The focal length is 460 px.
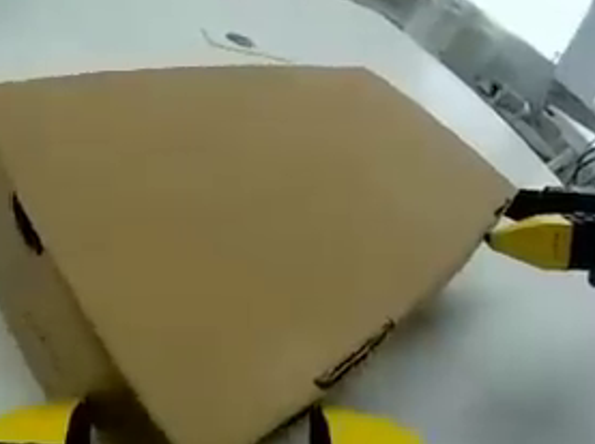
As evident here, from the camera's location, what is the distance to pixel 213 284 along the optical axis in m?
0.12

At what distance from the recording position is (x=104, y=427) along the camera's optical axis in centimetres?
10.7

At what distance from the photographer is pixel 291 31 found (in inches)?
26.26

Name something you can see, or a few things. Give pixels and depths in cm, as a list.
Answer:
- shoe box (215, 232): 13.4 cm

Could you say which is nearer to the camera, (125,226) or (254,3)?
(125,226)

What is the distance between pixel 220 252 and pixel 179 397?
0.05 m

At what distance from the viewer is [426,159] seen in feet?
0.82

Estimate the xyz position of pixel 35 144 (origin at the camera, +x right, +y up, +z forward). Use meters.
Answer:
(-0.082, 0.024, 0.124)

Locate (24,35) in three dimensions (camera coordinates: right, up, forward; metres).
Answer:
(-0.247, 0.176, 0.338)

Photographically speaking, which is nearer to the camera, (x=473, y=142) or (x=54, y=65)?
(x=54, y=65)

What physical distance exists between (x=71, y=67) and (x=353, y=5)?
3.284ft

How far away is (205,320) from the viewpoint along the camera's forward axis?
0.363 ft

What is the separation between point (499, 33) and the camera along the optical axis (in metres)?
3.88

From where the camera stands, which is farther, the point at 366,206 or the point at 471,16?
the point at 471,16

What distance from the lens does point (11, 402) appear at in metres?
0.15

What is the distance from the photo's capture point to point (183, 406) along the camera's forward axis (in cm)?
9.3

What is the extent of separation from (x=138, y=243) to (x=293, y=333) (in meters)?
0.05

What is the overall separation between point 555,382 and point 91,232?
0.38 m
